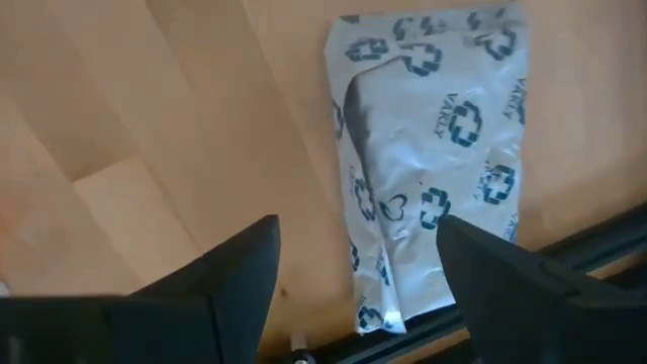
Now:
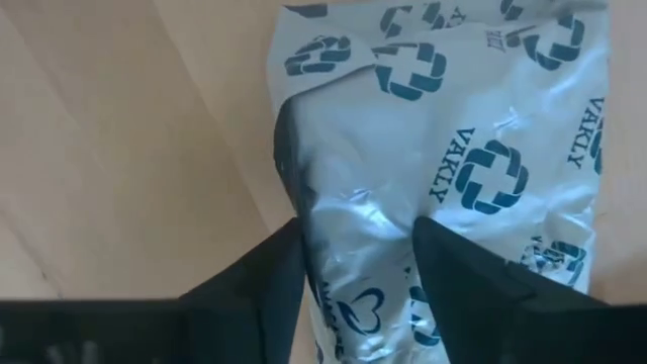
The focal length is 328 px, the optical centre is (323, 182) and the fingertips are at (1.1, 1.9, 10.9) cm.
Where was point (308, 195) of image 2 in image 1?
[364, 133]
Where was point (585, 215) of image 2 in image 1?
[513, 149]
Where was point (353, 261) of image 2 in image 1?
[390, 175]
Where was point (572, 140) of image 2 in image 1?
[507, 102]
